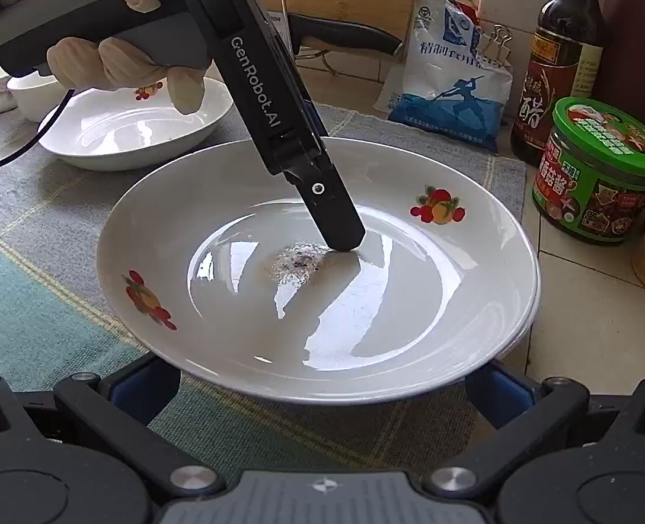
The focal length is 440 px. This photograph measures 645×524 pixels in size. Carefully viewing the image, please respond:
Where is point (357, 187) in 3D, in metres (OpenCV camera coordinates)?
(0.017, -0.037, 0.219)

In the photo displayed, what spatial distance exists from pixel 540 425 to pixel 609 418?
0.020 meters

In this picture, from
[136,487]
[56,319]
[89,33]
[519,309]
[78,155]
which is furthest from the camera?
[78,155]

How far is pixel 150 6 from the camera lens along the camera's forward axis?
0.515 feet

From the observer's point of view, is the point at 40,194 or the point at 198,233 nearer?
the point at 198,233

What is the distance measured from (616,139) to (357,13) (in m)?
0.298

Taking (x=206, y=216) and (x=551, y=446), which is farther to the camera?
(x=206, y=216)

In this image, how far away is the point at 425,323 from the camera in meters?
0.152

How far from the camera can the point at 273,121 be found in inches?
5.68

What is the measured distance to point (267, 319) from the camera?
6.20 inches

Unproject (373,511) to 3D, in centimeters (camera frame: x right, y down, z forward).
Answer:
(0.6, 3.2, 5.0)

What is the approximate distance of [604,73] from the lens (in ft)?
1.013

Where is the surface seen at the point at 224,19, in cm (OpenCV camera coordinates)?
(-3.4, -8.4, 13.3)

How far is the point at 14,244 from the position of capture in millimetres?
255

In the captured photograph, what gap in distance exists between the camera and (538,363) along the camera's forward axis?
21.3 centimetres

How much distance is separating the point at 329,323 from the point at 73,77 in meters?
0.167

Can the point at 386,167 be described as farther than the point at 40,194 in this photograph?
No

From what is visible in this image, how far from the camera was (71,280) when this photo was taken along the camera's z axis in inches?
9.30

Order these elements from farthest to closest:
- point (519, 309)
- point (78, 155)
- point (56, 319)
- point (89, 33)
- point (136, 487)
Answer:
point (78, 155) > point (56, 319) > point (89, 33) > point (519, 309) > point (136, 487)

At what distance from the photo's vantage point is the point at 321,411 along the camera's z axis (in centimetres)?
18.7

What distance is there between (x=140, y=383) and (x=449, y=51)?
0.412m

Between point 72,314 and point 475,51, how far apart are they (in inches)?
16.48

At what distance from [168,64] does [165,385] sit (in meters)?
0.150
